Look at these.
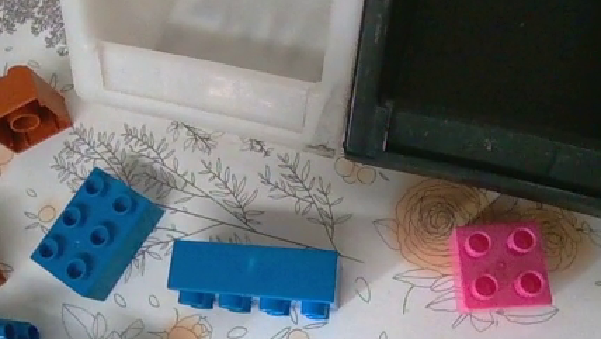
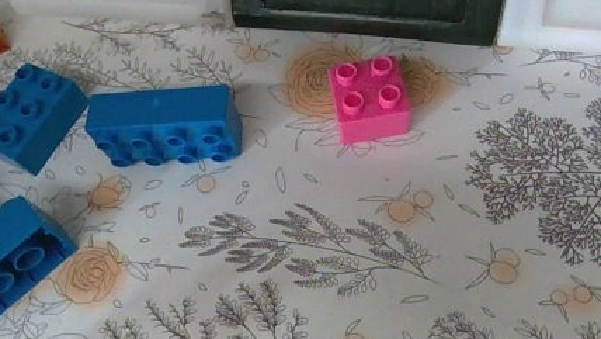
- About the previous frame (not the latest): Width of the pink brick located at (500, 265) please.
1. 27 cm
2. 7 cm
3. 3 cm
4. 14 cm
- 3
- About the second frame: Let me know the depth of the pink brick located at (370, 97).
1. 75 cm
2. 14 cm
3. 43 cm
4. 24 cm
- 4
